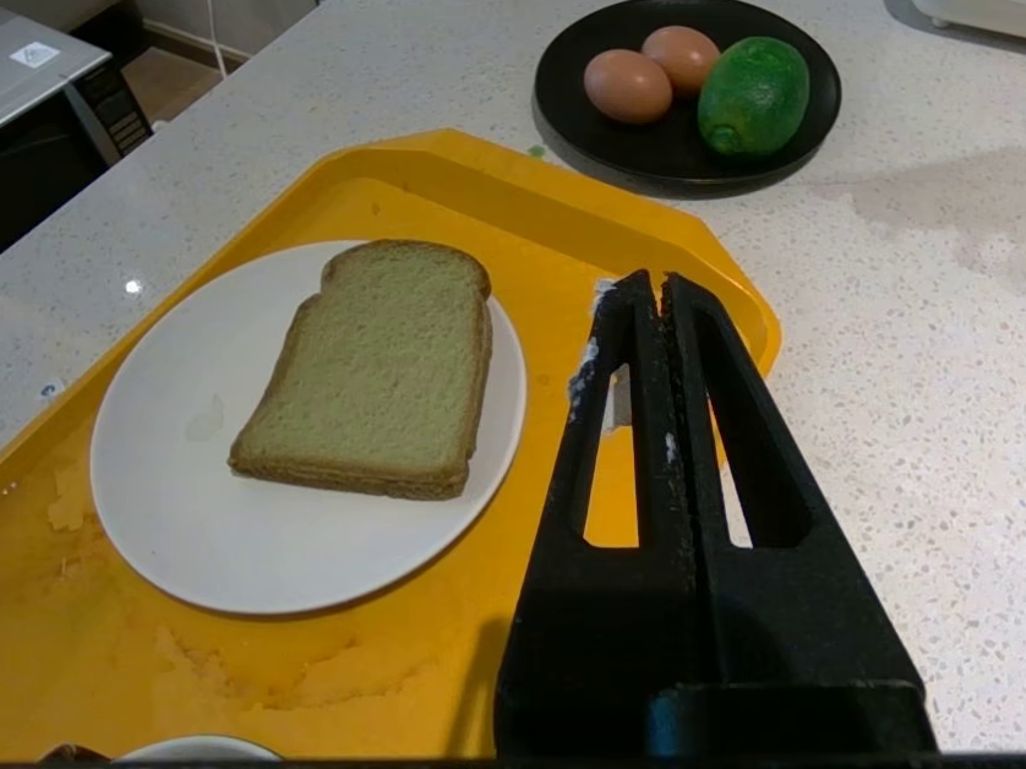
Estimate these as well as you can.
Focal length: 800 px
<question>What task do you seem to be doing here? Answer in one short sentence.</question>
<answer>I seem to be handling food, perhaps making a sandwich on the white plate.</answer>
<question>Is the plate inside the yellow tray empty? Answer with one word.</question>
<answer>No</answer>
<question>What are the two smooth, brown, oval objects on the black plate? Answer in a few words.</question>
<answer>Two brown eggs</answer>
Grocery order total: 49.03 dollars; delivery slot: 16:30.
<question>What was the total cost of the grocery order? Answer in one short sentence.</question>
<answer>The grocery order cost 49.03 dollars in total.</answer>
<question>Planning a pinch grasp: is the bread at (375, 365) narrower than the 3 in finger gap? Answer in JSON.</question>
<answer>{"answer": false}</answer>
